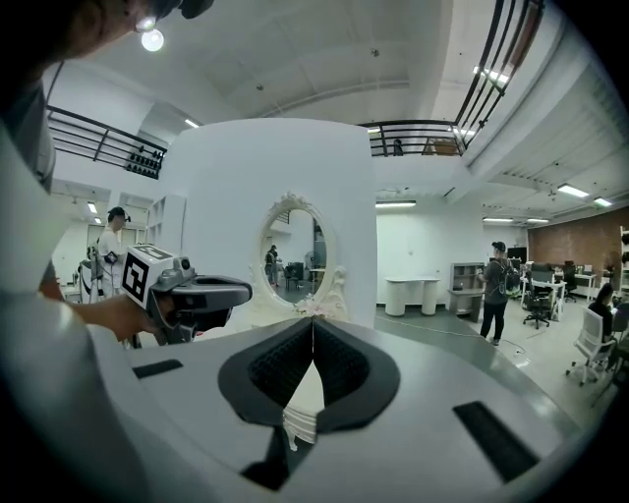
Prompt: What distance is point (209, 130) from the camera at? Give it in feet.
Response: I'd estimate 4.3ft.

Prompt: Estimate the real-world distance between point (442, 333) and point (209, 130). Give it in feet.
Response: I'd say 14.2ft.

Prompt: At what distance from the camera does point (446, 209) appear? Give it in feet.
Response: Depth: 8.6ft.

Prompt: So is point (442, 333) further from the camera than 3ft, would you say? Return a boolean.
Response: true

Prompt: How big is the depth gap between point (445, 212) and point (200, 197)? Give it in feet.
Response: 4.6ft behind.

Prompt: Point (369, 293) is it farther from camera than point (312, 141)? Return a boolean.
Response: false

